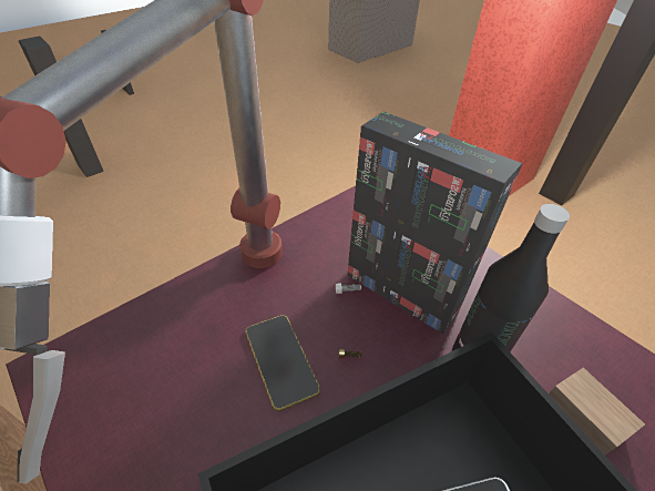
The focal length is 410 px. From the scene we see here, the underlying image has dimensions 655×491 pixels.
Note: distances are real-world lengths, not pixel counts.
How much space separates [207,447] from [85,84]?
462 mm

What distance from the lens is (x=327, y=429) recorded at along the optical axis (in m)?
0.48

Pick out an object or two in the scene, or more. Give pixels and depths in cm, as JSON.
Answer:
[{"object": "block", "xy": [595, 410], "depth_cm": 55.4}, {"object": "phone", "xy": [282, 362], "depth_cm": 63.6}, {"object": "box", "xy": [423, 215], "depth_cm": 57.8}, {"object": "bottle", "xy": [514, 284], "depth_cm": 50.3}]

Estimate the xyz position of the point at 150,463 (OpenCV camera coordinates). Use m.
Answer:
(-0.235, 0.290, 0.534)

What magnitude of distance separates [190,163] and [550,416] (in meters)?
2.01

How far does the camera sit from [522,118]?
1.58 meters

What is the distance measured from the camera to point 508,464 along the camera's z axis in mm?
545

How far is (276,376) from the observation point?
0.62 meters

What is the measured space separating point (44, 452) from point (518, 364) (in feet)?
2.08

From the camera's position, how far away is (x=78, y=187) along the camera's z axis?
6.427 ft

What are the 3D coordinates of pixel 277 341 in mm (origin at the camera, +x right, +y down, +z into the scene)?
(-81, 157, 663)

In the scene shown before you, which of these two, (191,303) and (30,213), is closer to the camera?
(30,213)

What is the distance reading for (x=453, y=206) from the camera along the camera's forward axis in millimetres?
537

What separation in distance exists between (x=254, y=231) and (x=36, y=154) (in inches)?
16.12

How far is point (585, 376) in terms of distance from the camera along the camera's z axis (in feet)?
1.94

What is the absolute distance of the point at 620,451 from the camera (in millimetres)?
565

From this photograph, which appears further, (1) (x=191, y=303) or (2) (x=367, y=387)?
(1) (x=191, y=303)
